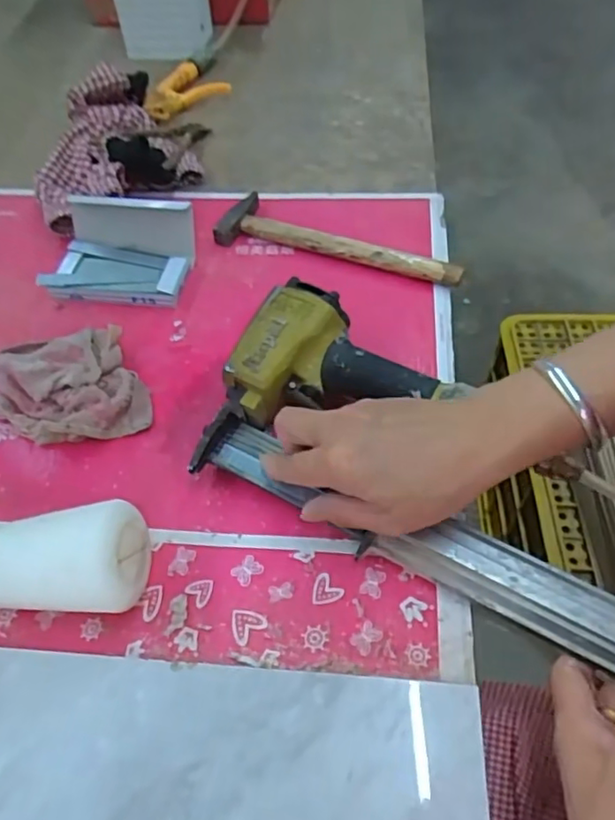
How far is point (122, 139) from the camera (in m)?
0.641
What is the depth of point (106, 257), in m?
0.545
